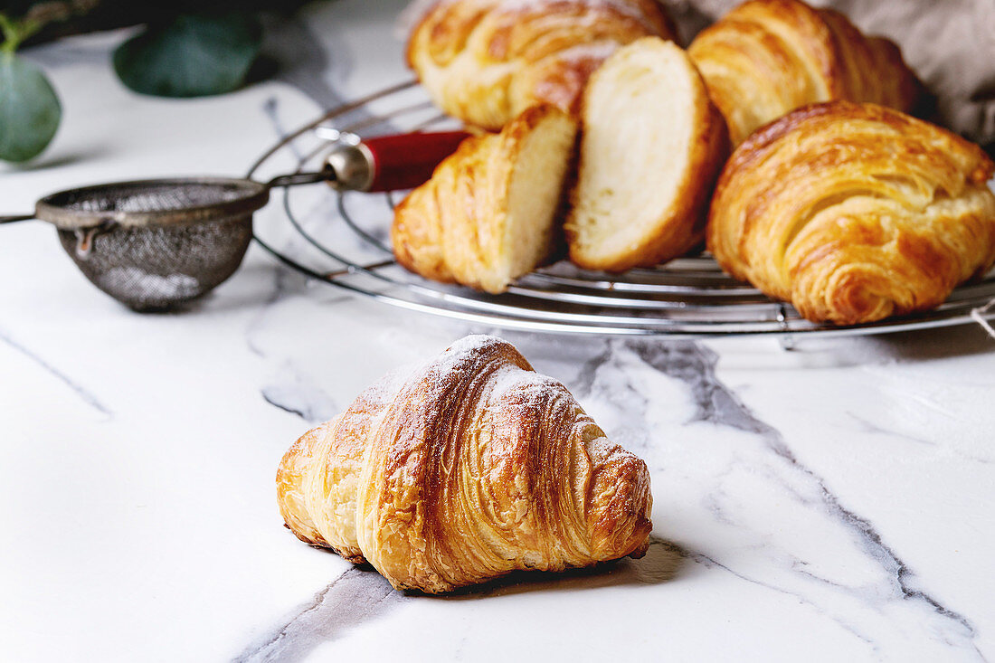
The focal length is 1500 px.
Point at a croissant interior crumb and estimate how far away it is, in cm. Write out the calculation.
Pixel: (644, 159)
Edges: (622, 269), (666, 42)
Span in the image = √((666 − 622)² + (269 − 42)²) = 231 px
Real span ≈ 9.3 cm
Depth = focal length × real span ÷ span in the image = 1500 × 9.3 ÷ 231 = 60.4 cm
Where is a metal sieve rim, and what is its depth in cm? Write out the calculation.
Pixel: (152, 217)
Edges: (35, 211), (268, 197)
Span in the image = √((268 − 35)² + (211 − 197)²) = 233 px
Real span ≈ 8.9 cm
Depth = focal length × real span ÷ span in the image = 1500 × 8.9 ÷ 233 = 57.3 cm
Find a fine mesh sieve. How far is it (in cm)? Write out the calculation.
Pixel: (156, 236)
Edges: (59, 238), (250, 230)
Span in the image = √((250 − 59)² + (238 − 230)²) = 191 px
Real span ≈ 7.5 cm
Depth = focal length × real span ÷ span in the image = 1500 × 7.5 ÷ 191 = 58.9 cm
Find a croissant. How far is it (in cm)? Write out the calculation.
Pixel: (465, 477)
Edges: (277, 474), (647, 480)
Span in the image = √((647 − 277)² + (480 − 474)²) = 370 px
Real span ≈ 10.4 cm
Depth = focal length × real span ÷ span in the image = 1500 × 10.4 ÷ 370 = 42.2 cm
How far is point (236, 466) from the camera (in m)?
0.488
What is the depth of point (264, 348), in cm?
56.9
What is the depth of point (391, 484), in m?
0.417
